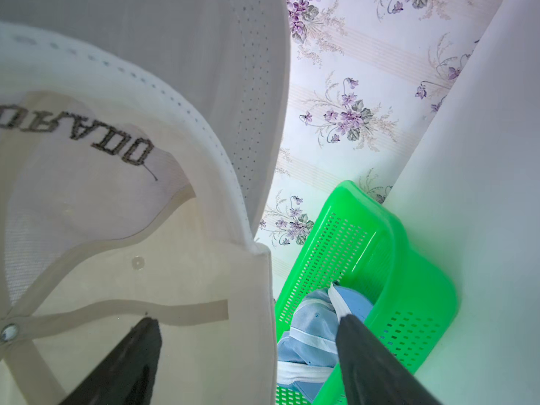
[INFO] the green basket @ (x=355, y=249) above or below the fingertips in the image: above
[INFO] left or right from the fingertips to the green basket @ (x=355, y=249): right
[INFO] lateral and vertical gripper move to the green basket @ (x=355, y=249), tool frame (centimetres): right: 19.4; down: 21.3
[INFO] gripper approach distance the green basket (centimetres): 29.2
